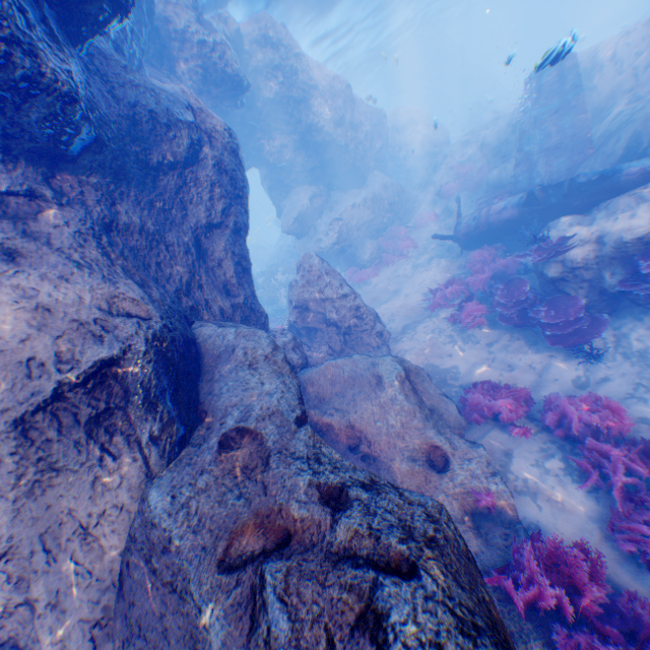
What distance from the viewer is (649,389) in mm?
6633

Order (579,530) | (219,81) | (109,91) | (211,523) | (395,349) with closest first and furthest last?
1. (211,523)
2. (579,530)
3. (109,91)
4. (395,349)
5. (219,81)

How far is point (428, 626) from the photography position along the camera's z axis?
6.59 ft

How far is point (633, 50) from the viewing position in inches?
457

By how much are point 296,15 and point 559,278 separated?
19586mm

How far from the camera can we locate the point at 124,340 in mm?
4012

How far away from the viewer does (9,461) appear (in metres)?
3.56

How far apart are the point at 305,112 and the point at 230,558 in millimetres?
19579

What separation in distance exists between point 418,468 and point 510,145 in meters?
17.6

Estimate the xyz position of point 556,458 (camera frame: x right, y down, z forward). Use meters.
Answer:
(4.26, 2.46, 5.99)

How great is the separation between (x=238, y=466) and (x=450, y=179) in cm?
2152

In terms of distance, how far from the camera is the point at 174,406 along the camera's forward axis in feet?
13.9

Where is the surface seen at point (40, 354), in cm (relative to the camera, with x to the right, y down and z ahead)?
(-326, 34, 372)

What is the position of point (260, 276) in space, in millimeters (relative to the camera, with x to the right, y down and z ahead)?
(-5268, -3941, 26547)

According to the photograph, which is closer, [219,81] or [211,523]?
[211,523]

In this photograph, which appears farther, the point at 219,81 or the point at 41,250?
the point at 219,81

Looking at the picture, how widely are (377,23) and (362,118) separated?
13964 millimetres

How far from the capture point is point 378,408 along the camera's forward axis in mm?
6789

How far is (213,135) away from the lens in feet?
24.7

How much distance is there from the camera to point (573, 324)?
26.1 feet

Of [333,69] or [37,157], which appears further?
[333,69]

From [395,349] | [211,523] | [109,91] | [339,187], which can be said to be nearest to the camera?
[211,523]

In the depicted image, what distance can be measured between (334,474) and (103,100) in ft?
22.7
